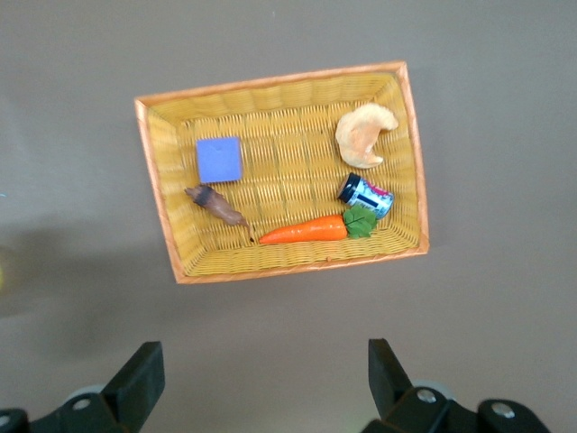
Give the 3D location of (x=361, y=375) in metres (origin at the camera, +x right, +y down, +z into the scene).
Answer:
(0.124, 0.279, 0.614)

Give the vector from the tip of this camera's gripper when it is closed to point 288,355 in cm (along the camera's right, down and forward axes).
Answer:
(0.8, 18.2, 44.7)

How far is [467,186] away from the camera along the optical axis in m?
0.573

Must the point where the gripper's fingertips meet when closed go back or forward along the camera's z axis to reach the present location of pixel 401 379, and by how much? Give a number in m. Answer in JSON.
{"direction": "back", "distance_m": 0.048}

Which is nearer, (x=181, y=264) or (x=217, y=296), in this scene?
(x=181, y=264)

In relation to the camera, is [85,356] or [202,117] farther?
[85,356]

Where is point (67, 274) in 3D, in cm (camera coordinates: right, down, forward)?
(-38.7, 9.8, 59.9)

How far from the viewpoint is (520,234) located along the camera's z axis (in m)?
0.582

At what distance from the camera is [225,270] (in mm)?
541

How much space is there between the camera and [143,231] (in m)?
0.589

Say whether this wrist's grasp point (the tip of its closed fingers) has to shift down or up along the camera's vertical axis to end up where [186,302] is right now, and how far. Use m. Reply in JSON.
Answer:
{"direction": "down", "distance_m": 0.087}

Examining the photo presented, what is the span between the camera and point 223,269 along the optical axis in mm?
544

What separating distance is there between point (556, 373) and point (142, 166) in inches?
31.56

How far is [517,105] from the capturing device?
55.6cm

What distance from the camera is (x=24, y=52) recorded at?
0.554 m

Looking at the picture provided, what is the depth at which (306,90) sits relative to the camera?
1.679ft

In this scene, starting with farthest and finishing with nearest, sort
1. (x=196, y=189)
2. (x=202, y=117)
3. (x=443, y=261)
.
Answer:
(x=443, y=261) → (x=202, y=117) → (x=196, y=189)

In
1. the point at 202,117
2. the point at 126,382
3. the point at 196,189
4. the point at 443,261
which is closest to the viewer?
the point at 126,382

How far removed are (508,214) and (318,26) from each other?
0.435 meters

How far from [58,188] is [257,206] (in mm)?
338

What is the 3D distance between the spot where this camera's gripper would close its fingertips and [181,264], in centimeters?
39.7

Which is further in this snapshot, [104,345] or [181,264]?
[104,345]

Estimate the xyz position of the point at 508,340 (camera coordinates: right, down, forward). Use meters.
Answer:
(0.383, 0.215, 0.606)

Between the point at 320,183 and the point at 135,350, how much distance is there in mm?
436

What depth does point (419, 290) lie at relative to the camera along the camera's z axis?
23.46 inches

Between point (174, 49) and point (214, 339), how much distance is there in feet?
1.600

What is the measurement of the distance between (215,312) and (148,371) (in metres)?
0.488
